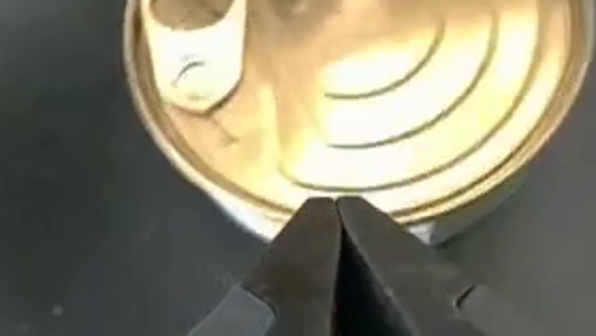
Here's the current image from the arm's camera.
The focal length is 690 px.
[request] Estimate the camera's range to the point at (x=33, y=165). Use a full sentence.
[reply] The distance between the lens and the point at (x=33, y=165) is 16.3 cm.
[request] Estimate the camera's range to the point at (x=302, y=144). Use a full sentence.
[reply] The distance between the lens and the point at (x=302, y=144) is 11.3 cm.
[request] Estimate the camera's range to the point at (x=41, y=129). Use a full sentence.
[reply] The distance between the lens and the point at (x=41, y=129) is 16.6 cm.
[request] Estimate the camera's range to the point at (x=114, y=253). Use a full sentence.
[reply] The distance between the lens and the point at (x=114, y=253) is 15.4 cm.
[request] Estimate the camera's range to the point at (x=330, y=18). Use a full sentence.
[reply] The distance between the lens and the point at (x=330, y=18) is 11.7 cm.
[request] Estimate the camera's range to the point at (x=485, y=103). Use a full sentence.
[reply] The distance between the lens and the point at (x=485, y=103) is 11.1 cm.
